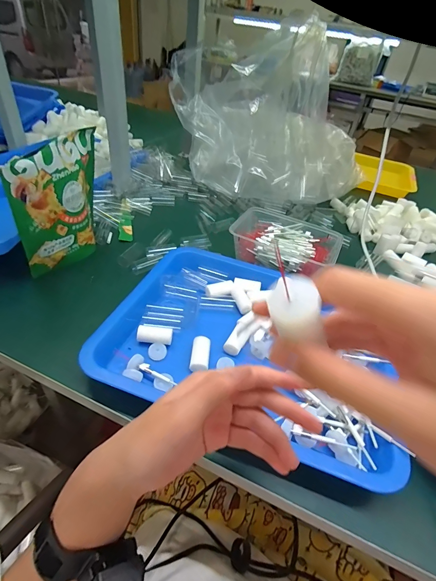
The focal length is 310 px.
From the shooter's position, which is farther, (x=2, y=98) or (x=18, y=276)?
(x=2, y=98)

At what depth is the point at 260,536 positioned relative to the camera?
1.425ft

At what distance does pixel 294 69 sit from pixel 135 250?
0.527 m

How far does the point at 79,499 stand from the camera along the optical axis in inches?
8.42

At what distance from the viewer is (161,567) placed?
37.3cm

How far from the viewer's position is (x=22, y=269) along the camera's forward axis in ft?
1.435

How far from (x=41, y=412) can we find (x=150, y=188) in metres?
0.604

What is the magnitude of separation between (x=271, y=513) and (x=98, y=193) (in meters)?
0.638

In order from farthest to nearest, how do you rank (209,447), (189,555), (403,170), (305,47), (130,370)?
1. (403,170)
2. (305,47)
3. (189,555)
4. (130,370)
5. (209,447)

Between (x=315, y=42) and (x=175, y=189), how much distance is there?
421 millimetres

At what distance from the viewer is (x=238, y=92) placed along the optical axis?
0.687 metres

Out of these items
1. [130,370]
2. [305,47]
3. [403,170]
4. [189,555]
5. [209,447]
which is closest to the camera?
[209,447]

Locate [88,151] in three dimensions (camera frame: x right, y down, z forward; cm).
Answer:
(-19.5, -20.9, 46.7)

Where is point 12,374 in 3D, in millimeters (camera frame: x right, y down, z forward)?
(-521, 213, 787)

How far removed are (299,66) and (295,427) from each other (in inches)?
28.34

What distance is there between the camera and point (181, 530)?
0.414m

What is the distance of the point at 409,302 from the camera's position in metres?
0.111

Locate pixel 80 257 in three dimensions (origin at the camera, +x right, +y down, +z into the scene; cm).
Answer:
(-21.5, -5.2, 48.6)

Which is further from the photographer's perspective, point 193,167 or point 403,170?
point 403,170

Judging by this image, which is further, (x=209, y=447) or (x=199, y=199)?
(x=199, y=199)

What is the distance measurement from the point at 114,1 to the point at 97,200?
0.324 m

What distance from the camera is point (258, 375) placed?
217 mm

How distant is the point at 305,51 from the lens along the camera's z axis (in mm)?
651
